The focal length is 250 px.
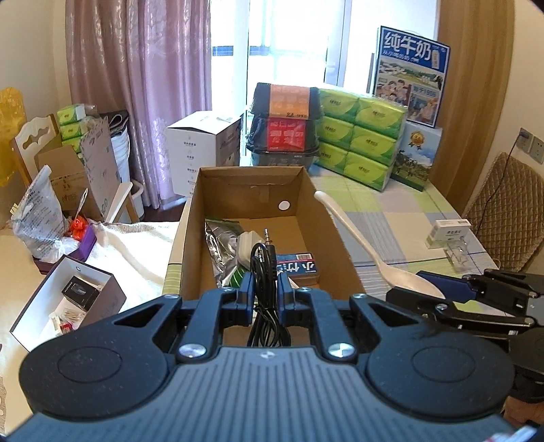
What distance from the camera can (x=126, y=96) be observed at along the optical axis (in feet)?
4.133

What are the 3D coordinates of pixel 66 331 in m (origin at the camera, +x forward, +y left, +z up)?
(0.505, 0.585, -0.338)

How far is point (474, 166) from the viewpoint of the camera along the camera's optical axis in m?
0.881

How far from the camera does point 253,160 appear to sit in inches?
28.18

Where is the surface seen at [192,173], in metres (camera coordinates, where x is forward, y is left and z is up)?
(0.562, 0.171, 0.098)

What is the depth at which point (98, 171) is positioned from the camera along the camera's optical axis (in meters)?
0.964

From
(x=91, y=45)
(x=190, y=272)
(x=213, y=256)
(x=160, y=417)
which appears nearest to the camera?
(x=160, y=417)

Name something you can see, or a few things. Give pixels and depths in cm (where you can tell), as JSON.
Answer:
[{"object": "open cardboard box", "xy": [326, 218]}, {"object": "blue flat box", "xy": [298, 269], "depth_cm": 42.0}, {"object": "coiled black audio cable", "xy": [264, 272]}, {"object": "white plug", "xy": [247, 240]}, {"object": "silver foil packet", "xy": [218, 245], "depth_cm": 45.7}]

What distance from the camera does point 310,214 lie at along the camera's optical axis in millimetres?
475

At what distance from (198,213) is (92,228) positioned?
0.743 meters

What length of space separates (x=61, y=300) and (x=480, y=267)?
1.233 meters

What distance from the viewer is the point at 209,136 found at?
0.496 meters

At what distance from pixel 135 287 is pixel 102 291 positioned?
6.06 inches

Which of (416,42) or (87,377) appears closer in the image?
(87,377)

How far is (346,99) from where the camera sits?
627mm

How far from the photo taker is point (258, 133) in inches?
25.36

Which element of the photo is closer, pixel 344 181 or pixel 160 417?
pixel 160 417

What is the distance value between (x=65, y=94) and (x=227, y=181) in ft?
5.632
